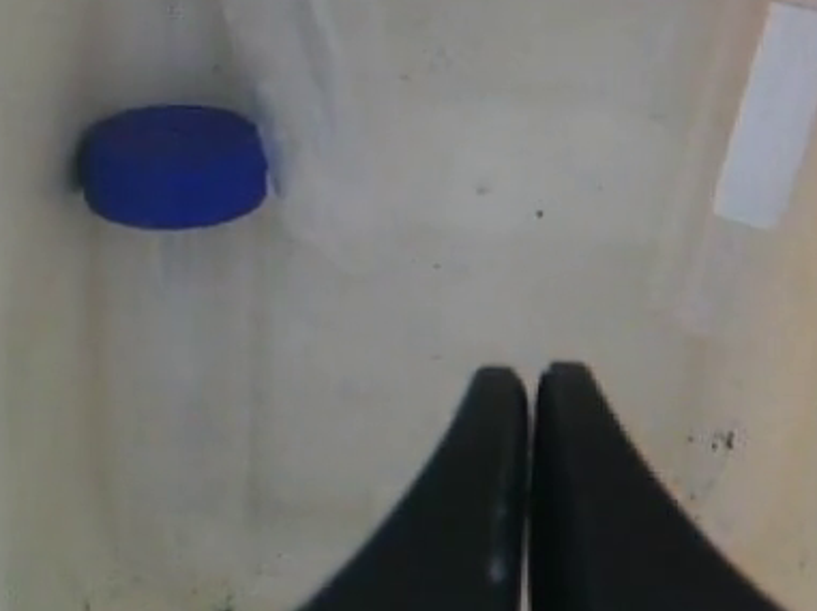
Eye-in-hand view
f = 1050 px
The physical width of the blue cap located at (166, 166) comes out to 3.5 cm.
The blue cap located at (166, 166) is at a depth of 19.9 cm.
